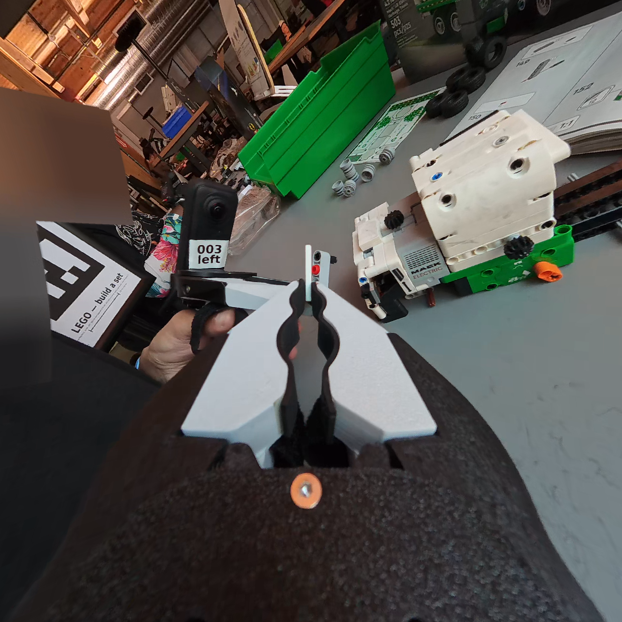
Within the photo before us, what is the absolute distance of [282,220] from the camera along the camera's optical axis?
49.6cm

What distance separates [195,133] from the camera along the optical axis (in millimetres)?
2710

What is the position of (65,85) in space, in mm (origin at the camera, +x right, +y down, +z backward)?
(-4354, -4015, -4637)

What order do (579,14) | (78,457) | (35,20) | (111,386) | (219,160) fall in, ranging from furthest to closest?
(35,20), (219,160), (579,14), (111,386), (78,457)

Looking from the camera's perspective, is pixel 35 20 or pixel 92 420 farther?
pixel 35 20

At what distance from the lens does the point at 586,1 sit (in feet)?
0.891

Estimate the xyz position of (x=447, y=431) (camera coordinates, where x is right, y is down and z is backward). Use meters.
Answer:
(0.033, 0.030, -0.064)

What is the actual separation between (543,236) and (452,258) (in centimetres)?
4.6

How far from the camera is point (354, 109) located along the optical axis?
46.1 centimetres

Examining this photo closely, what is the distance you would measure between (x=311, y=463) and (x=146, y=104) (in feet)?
22.921

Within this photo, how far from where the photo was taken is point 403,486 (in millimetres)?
50

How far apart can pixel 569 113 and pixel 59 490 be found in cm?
46.4

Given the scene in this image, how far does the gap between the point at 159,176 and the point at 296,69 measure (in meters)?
2.319

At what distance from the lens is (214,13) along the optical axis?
16.308ft

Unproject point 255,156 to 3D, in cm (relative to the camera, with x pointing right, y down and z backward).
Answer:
(-12.8, -35.6, -60.3)

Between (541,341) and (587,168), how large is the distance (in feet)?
0.475

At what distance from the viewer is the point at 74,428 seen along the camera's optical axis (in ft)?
0.604

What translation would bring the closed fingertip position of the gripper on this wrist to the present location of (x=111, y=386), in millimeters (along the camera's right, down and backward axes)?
(-169, 79, -71)

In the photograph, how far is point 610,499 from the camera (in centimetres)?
11.1

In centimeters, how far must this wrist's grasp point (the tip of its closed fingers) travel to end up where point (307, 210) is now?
33.8

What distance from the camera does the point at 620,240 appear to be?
0.157 m

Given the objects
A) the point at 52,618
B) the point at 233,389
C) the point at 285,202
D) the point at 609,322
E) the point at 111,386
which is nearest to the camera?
the point at 52,618

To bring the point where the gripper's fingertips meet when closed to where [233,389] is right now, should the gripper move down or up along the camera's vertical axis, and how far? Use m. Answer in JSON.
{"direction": "down", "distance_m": 0.038}

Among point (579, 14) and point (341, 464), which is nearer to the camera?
point (341, 464)

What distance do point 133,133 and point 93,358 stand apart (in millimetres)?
6579

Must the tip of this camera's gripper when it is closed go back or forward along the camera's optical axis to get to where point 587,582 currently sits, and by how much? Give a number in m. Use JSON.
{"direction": "back", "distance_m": 0.048}

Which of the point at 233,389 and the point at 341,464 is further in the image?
the point at 341,464
